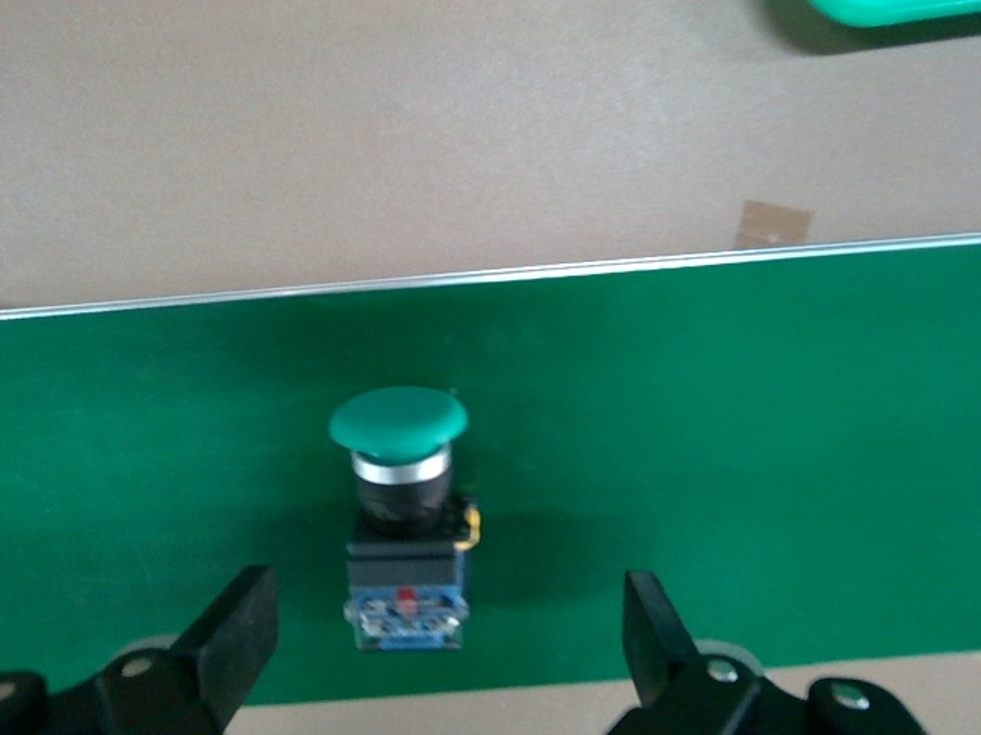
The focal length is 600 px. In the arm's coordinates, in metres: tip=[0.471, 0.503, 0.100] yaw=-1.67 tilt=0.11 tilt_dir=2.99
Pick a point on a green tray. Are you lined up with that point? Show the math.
Green tray: pixel (754, 429)
Spot straight below the gripper: (457, 562)
Error right in the picture: about 0.095 m
Error up in the picture: about 0.034 m
Picture right, in the arm's axes = (cos(yaw), sin(yaw)) = (cos(-1.67), sin(-1.67)) = (-0.099, -0.995)
Picture up, in the arm's axes = (-sin(yaw), cos(yaw)) = (0.995, -0.099)
Move = error right * picture right + error up * picture up = 0.095 * (-0.099, -0.995) + 0.034 * (0.995, -0.099) = (0.024, -0.098) m
New position = tip + move = (0.471, 0.503) + (0.024, -0.098) = (0.495, 0.405) m
Distance to move = sqrt(0.024^2 + (-0.098)^2) = 0.101 m
Lined up (within 0.02 m)? 0.101 >= 0.02, so no
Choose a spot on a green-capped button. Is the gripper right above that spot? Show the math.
Green-capped button: pixel (393, 424)
Spot straight below the gripper: (457, 562)
Error right in the picture: about -0.019 m
Error up in the picture: about 0.040 m
Picture right, in the arm's axes = (cos(yaw), sin(yaw)) = (cos(-1.67), sin(-1.67)) = (-0.099, -0.995)
Picture up, in the arm's axes = (-sin(yaw), cos(yaw)) = (0.995, -0.099)
Move = error right * picture right + error up * picture up = -0.019 * (-0.099, -0.995) + 0.040 * (0.995, -0.099) = (0.042, 0.015) m
New position = tip + move = (0.471, 0.503) + (0.042, 0.015) = (0.513, 0.518) m
Distance to move = sqrt(0.042^2 + 0.015^2) = 0.045 m
Lined up (within 0.02 m)? 0.045 >= 0.02, so no
